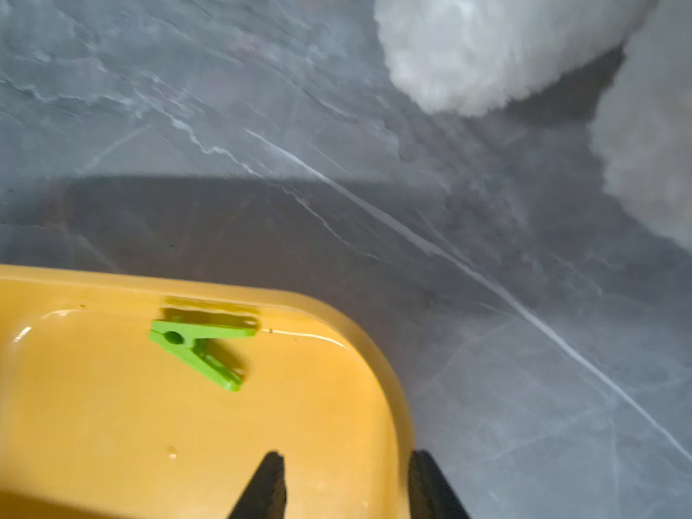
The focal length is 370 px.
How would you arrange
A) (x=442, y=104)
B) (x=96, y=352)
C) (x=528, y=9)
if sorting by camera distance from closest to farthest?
(x=528, y=9), (x=442, y=104), (x=96, y=352)

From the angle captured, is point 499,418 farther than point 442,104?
Yes

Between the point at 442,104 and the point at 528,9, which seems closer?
the point at 528,9

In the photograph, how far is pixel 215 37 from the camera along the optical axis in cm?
22.1

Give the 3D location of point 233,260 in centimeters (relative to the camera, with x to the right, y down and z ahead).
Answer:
(-6.1, 0.0, 20.2)

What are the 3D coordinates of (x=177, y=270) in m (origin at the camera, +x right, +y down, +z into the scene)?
(-0.094, 0.005, 0.206)

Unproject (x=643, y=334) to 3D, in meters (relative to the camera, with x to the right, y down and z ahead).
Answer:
(0.133, 0.031, 0.172)

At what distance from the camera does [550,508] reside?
16.9 centimetres

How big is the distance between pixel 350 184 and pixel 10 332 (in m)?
0.205

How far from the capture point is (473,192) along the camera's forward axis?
0.189 metres

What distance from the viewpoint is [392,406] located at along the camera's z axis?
0.349ft

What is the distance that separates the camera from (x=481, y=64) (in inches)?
5.26

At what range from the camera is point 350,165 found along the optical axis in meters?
0.200

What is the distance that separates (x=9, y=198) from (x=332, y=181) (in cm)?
20.9

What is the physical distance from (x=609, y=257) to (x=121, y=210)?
0.259 meters

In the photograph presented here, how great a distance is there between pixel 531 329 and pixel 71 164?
0.276 m

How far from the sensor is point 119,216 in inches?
8.49

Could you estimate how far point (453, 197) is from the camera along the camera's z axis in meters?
0.190

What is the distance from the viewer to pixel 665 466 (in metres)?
0.165

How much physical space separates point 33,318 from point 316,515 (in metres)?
0.186

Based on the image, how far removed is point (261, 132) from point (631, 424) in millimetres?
223

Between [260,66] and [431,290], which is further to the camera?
[260,66]

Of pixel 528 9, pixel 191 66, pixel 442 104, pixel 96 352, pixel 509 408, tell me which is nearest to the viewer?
pixel 528 9
